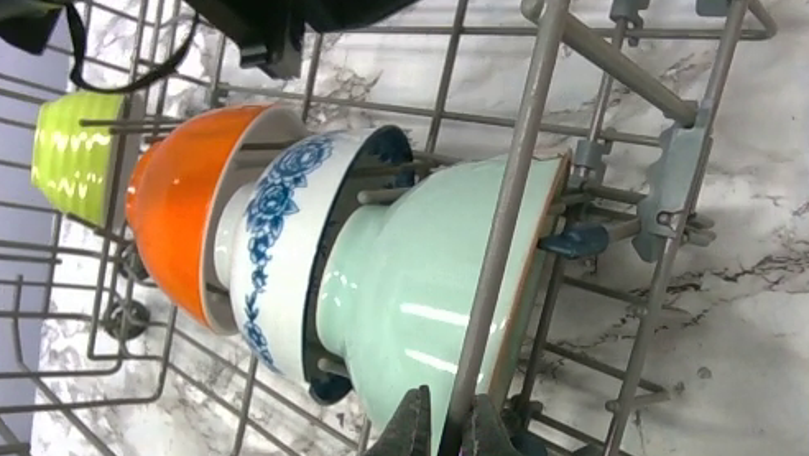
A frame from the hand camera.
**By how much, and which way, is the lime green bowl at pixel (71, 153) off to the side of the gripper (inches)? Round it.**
left by 10

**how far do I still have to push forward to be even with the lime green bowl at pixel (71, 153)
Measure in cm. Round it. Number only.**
28

